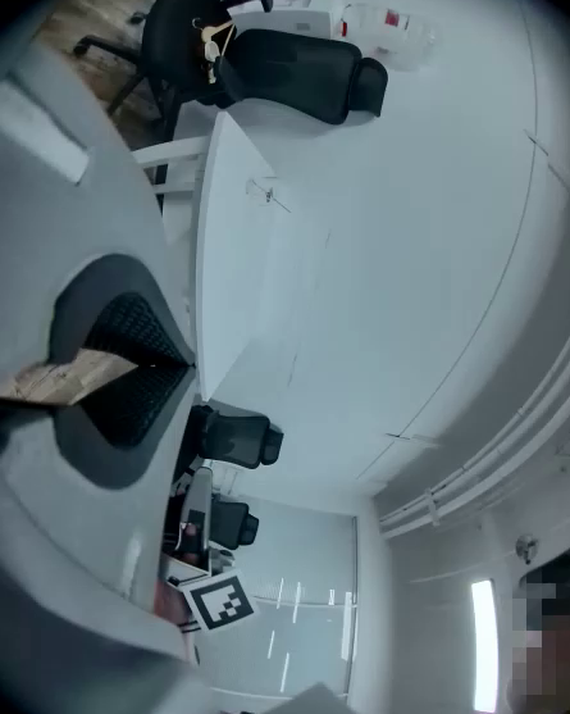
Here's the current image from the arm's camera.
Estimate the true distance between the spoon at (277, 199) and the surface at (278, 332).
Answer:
742 millimetres
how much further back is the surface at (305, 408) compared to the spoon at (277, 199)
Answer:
659 millimetres
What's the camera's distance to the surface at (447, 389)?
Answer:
1201 millimetres
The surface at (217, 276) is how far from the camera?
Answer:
561 millimetres
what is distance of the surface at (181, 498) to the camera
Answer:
197 millimetres
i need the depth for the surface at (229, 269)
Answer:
639 millimetres
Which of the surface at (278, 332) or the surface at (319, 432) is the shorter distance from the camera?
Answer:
The surface at (278, 332)
